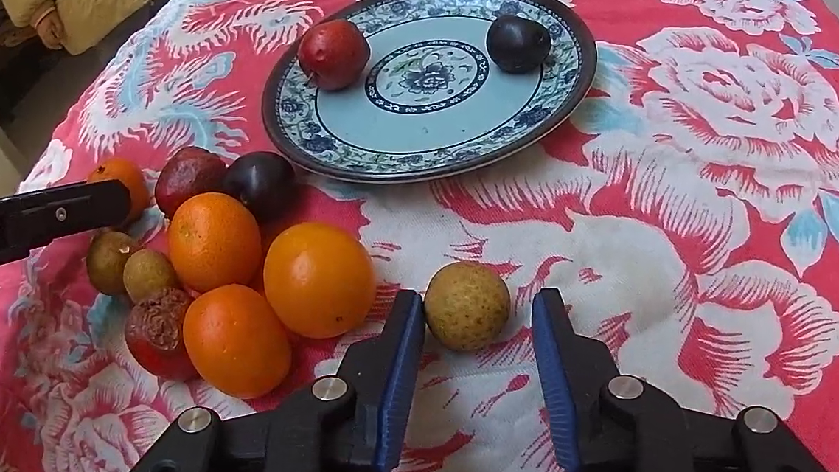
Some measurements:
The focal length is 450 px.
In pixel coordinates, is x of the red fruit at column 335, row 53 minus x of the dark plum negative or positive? negative
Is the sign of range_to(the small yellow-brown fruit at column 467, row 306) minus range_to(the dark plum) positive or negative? negative
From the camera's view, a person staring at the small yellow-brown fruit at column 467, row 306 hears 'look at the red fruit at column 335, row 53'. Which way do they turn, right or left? left
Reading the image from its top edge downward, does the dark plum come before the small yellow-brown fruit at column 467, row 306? yes
